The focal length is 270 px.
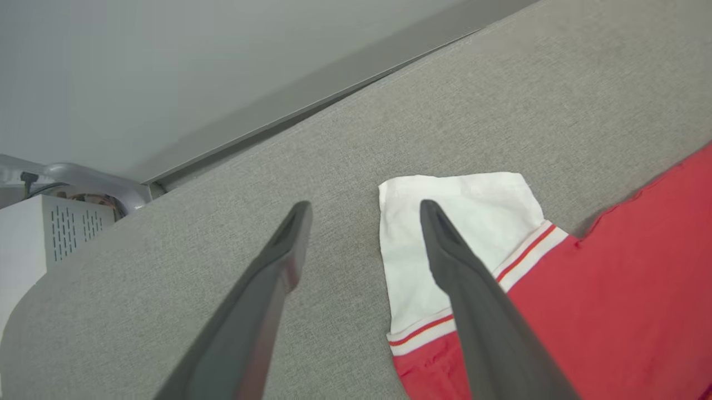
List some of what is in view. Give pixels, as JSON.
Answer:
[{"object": "white vented box", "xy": [33, 238]}]

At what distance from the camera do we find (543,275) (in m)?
0.214

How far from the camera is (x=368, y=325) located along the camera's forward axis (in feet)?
0.685

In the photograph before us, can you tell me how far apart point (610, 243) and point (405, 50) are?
16.30 inches

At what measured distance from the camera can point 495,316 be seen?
0.060 meters

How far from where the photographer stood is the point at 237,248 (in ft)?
0.763

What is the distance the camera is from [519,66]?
0.280 m

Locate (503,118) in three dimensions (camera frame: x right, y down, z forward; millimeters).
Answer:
(140, -68, 257)

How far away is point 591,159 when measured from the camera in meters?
0.240

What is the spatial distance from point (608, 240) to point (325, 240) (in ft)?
0.779

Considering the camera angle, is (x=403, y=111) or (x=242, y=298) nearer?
(x=242, y=298)

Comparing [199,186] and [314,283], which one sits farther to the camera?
[199,186]

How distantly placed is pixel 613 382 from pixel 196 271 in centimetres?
34.5

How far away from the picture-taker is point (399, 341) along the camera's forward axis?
202 mm

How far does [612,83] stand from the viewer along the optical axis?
26.6 cm

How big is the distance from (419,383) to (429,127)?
215 millimetres

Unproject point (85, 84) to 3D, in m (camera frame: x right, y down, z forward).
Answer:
(-0.336, -0.129, 0.318)

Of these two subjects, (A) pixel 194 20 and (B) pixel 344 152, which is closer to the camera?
(B) pixel 344 152
